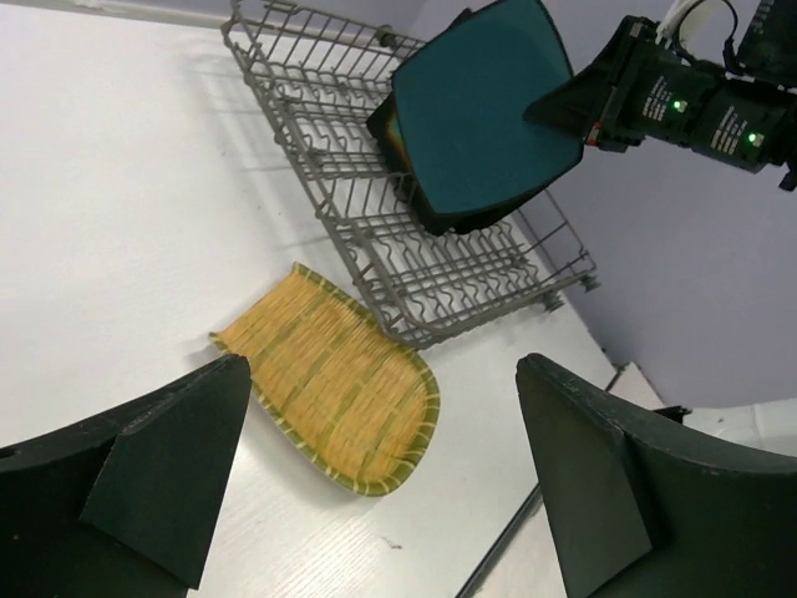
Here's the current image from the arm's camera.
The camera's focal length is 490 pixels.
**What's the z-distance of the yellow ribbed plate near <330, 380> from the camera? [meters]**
0.46

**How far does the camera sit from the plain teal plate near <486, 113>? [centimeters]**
49

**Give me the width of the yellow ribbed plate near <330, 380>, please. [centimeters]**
21

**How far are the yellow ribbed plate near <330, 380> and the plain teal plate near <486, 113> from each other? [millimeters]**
307

